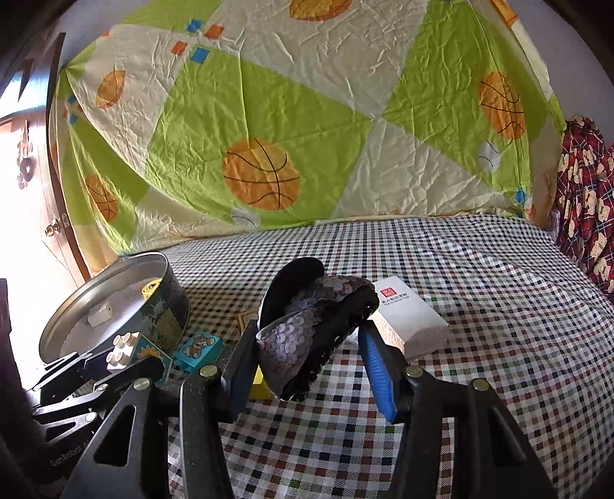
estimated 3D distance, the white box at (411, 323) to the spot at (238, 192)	42.3 centimeters.
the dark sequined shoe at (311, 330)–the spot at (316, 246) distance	31.8 centimeters.
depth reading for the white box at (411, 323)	15.0 centimeters.
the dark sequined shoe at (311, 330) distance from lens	9.9 centimeters.
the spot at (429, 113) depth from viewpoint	34.1 centimeters.
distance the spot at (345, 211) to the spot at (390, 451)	42.8 centimeters.
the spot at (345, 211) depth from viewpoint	47.2 centimeters.
